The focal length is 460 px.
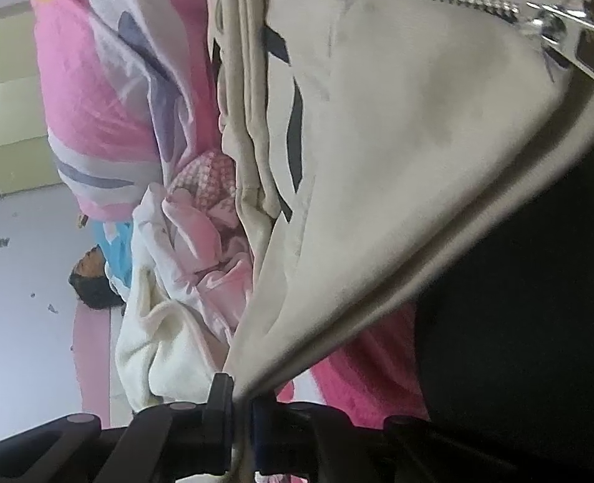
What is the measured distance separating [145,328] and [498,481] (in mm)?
613

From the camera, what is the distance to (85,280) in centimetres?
169.8

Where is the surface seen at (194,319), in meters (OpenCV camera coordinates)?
(-0.138, 0.105, 0.612)

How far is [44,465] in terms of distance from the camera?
2.36 inches

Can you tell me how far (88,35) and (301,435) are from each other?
23.46 inches

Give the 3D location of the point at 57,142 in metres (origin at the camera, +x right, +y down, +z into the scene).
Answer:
(-0.368, -0.161, 0.649)

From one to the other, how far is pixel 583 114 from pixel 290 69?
0.167 m

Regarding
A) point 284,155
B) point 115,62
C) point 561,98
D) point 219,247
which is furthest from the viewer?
point 219,247

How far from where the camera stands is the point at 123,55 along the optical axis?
53.5cm

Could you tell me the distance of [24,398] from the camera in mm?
1478

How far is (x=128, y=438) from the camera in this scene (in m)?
0.076

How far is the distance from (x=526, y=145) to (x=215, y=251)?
0.594 meters

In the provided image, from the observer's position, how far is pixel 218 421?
0.304ft

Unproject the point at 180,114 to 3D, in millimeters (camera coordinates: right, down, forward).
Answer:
(-155, -177, 610)

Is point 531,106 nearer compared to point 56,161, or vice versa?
point 531,106

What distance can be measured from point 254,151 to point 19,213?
250.8 cm

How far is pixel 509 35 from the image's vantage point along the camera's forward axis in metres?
0.088

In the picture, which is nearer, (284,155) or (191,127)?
(284,155)

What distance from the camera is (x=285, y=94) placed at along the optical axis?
24.6cm

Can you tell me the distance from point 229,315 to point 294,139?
16.28 inches

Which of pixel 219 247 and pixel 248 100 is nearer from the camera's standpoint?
pixel 248 100

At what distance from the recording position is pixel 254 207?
0.353 meters

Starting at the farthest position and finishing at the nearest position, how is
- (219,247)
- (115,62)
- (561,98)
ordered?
(219,247) > (115,62) > (561,98)
